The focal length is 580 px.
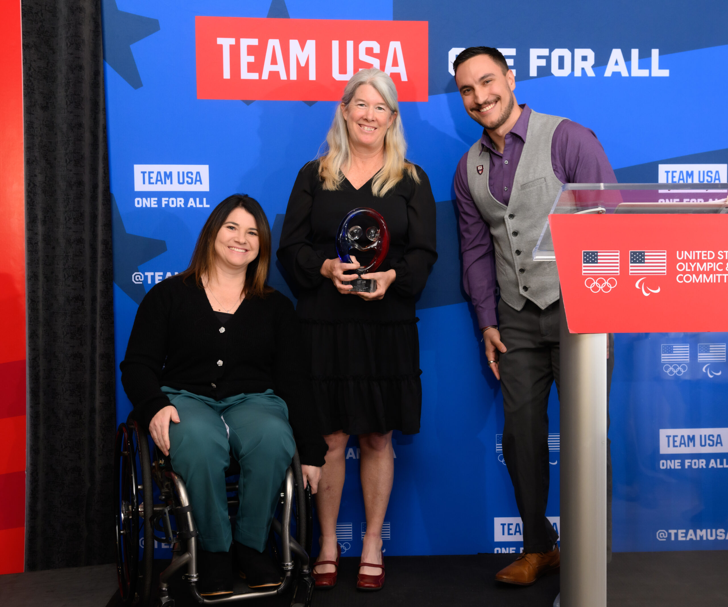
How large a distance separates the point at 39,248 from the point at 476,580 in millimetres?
2141

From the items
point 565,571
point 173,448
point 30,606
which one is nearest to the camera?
point 565,571

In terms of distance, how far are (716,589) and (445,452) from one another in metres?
1.43

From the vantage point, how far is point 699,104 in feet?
8.20

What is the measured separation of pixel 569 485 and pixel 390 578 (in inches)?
52.9

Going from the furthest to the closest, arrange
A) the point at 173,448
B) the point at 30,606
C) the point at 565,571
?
1. the point at 30,606
2. the point at 173,448
3. the point at 565,571

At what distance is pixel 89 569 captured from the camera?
231 centimetres

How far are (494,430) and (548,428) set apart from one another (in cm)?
36

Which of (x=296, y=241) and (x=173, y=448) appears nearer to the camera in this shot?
(x=173, y=448)

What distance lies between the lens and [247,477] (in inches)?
68.4

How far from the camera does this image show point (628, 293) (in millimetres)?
1033

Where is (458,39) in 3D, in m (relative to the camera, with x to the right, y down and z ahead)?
(0.40, -1.10, 2.43)

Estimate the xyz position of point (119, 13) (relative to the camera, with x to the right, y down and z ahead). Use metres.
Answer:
(-0.98, -1.16, 2.33)

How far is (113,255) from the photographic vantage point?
7.78 ft

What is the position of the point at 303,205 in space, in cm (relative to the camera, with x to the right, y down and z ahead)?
(-23, -37, 220)

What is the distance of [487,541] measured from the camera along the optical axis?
250cm

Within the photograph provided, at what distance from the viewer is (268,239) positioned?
2096mm

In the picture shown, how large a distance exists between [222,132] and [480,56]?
3.48 ft

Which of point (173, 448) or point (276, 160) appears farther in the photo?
point (276, 160)

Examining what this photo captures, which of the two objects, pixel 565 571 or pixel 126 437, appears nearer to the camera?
pixel 565 571

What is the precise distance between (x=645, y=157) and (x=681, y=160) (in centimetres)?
16

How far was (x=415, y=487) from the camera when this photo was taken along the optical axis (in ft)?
8.21

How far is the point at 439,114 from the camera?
8.05 feet
